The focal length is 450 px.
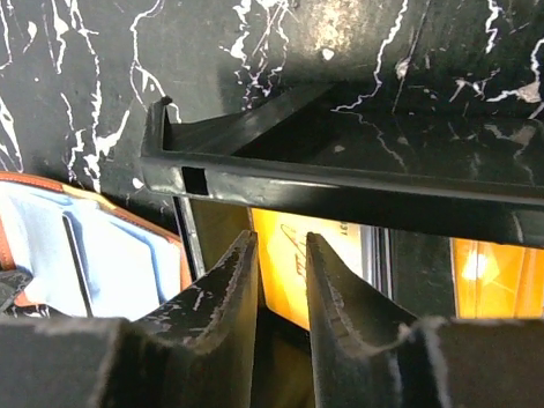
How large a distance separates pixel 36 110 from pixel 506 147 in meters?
0.235

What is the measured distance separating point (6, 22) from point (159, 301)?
0.532ft

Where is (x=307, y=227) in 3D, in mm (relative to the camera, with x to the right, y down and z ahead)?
(14, 9, 173)

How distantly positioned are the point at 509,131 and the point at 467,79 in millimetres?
23

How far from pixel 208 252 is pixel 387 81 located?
3.53 inches

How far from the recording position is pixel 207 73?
185 millimetres

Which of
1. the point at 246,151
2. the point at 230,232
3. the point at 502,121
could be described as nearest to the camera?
the point at 246,151

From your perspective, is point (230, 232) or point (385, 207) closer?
point (385, 207)

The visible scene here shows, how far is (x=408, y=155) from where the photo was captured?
0.116 meters

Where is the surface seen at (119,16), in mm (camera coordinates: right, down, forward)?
(-66, -81, 193)

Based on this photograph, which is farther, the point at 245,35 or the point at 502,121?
the point at 245,35

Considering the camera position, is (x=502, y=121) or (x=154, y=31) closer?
(x=502, y=121)

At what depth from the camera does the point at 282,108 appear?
0.138m

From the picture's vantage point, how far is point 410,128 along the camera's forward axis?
0.138m

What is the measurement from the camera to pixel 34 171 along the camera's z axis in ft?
0.903

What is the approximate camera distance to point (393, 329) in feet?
0.236

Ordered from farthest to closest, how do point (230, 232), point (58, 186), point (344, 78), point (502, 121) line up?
point (58, 186), point (230, 232), point (344, 78), point (502, 121)

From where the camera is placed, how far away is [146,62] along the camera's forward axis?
0.197 metres

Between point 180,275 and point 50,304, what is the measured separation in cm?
14.2

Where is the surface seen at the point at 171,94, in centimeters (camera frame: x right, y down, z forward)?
(-4.4, -4.8, 19.8)

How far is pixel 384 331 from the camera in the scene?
0.071 m

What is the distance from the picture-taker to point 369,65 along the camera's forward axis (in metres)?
0.152
